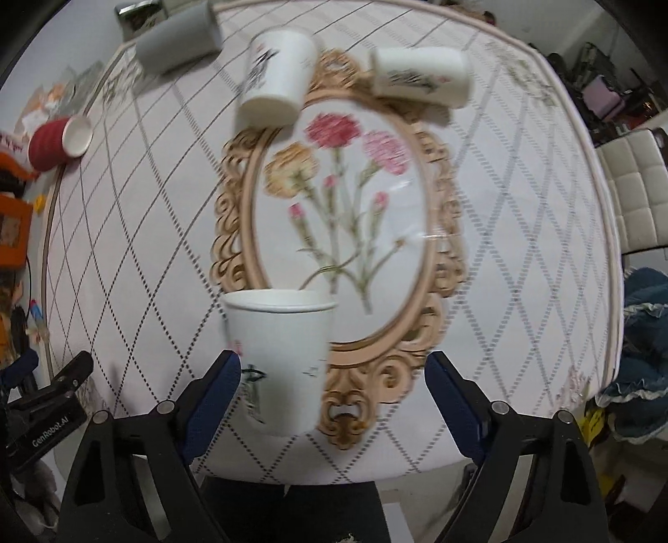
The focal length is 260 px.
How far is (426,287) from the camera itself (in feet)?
0.667

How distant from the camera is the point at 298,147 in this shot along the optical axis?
0.206m

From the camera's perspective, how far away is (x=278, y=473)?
0.619ft

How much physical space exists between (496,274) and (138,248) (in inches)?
13.46

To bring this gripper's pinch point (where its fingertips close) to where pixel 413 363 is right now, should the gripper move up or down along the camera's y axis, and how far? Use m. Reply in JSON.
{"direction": "down", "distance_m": 0.030}

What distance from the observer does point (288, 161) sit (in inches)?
8.06

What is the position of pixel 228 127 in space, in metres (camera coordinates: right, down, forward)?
(-0.102, -0.154, 0.205)

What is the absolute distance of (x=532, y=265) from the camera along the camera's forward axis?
0.209m

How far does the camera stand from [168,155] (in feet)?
0.660

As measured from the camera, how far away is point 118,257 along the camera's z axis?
19.4cm

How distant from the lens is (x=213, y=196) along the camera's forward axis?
0.201 m

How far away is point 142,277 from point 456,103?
13.61 inches

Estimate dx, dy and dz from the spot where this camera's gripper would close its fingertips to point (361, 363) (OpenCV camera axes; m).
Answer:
(0.022, 0.027, 0.069)

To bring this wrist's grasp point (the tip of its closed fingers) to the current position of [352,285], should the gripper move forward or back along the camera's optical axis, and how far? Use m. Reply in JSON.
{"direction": "forward", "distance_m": 0.072}

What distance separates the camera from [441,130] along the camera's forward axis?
0.213 m

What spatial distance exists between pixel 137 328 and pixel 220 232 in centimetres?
12.6

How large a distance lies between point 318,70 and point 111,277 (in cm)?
31.2

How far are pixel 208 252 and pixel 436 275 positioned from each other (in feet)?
0.632

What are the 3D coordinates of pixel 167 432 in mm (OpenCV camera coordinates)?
(-48, 44, 55)

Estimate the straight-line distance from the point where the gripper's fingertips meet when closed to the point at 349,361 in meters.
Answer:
0.075

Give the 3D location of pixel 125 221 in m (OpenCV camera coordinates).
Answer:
(-0.213, -0.064, 0.196)

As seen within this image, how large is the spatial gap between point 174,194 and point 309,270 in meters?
0.151
